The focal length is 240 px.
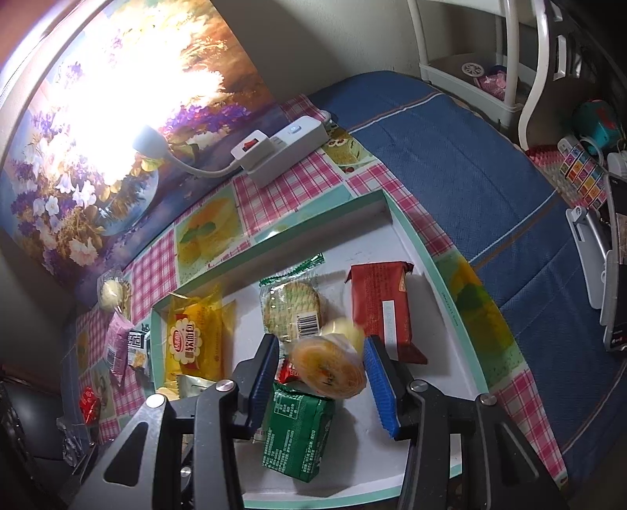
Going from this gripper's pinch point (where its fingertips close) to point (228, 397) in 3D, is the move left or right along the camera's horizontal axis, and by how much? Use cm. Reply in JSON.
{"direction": "left", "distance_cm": 3.2}

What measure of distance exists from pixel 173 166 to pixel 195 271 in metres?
0.163

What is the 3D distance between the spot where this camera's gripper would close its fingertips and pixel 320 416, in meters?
0.063

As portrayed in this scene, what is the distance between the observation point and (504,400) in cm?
12.7

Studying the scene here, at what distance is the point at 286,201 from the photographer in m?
0.262

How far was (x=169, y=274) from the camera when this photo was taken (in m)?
0.294

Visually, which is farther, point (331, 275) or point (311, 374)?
point (331, 275)

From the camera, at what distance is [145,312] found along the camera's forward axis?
28.8 centimetres

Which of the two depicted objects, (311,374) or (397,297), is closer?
(311,374)

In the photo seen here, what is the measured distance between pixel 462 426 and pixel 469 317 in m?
0.124

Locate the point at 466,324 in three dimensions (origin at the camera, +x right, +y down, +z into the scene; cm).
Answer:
(11.7, 3.8, 16.1)

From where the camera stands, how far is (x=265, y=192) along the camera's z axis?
0.928 feet

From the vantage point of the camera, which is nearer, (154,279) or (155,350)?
(155,350)

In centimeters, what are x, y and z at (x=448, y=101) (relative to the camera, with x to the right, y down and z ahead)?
(19.4, -25.7, 24.6)

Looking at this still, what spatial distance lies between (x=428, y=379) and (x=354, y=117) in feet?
1.088

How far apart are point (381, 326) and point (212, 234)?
0.238m

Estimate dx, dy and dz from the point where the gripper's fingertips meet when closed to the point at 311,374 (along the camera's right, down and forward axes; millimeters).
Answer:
(-4, 20, 1)

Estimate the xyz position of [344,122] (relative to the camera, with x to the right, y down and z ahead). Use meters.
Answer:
(0.038, -0.216, 0.289)

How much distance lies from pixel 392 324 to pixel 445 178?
0.166 metres

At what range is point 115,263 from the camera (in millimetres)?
341

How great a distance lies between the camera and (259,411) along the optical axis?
0.252 ft

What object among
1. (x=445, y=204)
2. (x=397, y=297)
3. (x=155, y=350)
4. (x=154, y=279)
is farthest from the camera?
(x=154, y=279)

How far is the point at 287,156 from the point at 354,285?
193mm

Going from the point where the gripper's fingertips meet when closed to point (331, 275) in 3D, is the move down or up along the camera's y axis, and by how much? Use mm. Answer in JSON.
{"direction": "up", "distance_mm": 37}

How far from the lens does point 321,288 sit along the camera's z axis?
21.1 cm

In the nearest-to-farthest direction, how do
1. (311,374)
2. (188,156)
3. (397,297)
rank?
(311,374)
(397,297)
(188,156)

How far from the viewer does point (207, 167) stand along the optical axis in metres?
0.299
